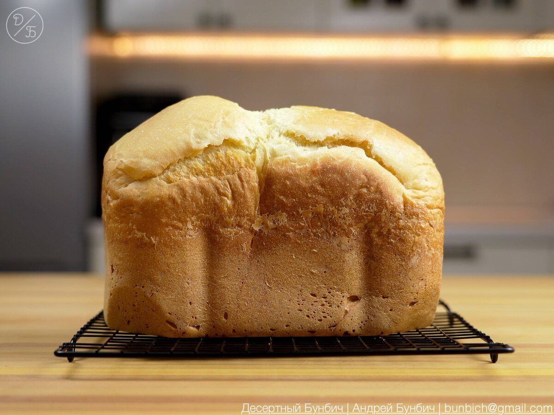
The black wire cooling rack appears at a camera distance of 0.442 m.
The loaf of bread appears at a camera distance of 0.460 m.
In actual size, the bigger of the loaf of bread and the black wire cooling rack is the black wire cooling rack.
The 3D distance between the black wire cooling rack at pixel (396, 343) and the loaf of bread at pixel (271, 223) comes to 0.093 m.
